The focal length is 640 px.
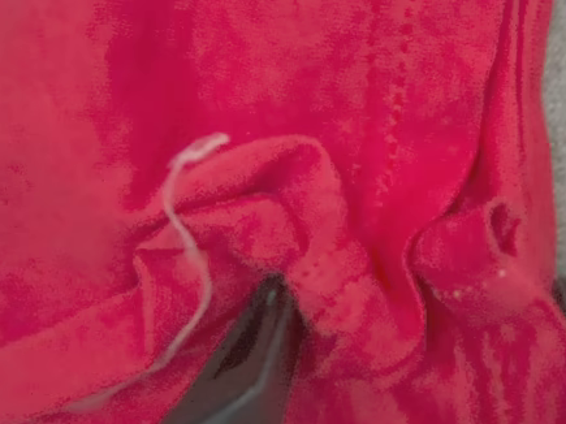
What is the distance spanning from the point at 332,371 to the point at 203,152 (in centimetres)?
3.9

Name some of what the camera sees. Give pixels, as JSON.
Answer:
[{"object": "loose pale thread", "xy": [186, 237]}]

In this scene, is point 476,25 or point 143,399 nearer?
point 476,25

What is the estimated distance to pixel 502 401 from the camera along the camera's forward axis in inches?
3.41

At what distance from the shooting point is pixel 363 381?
9.6 cm

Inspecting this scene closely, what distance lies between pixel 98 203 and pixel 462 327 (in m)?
0.060

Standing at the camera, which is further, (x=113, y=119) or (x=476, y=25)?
(x=113, y=119)

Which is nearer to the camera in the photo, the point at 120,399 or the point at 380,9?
the point at 380,9

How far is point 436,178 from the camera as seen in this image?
9.0cm

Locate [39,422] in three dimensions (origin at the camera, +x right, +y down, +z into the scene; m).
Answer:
(-0.042, 0.037, 0.121)

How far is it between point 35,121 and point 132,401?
0.048 m

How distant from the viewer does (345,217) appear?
0.093 meters

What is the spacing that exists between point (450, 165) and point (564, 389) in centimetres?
3.5

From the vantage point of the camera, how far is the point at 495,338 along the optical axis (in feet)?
0.285

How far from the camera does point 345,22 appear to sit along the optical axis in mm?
95

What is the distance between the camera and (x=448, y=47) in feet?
0.292

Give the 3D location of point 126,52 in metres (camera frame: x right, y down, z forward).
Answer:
(-0.024, -0.025, 0.107)

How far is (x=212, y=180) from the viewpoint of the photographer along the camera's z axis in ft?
0.330
